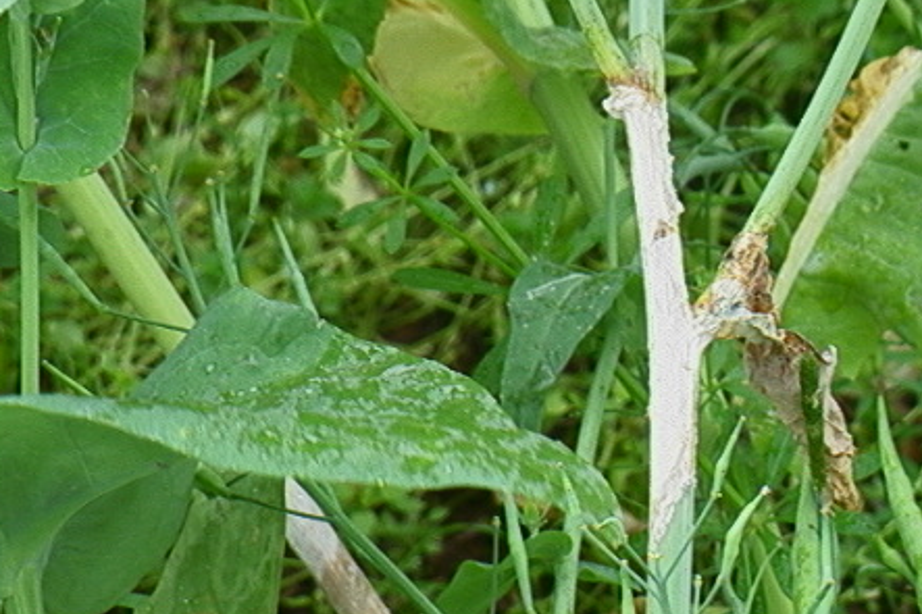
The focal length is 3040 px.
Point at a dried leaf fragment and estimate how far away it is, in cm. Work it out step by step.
Pixel: (783, 365)
Edges: (725, 259), (858, 508)
Span in the image = √((858 - 725)² + (508 - 259)²) = 282 px
True span ≈ 6.1 cm
Depth = focal length × true span / span in the image = 3040 × 6.1 / 282 = 65.8 cm
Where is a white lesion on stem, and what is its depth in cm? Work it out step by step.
Pixel: (662, 300)
Edges: (637, 80), (658, 550)
Span in the image = √((658 - 637)² + (550 - 80)²) = 470 px
True span ≈ 10.0 cm
Depth = focal length × true span / span in the image = 3040 × 10.0 / 470 = 64.7 cm
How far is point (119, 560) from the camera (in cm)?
67.3
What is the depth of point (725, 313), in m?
0.646
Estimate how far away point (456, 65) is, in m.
0.872
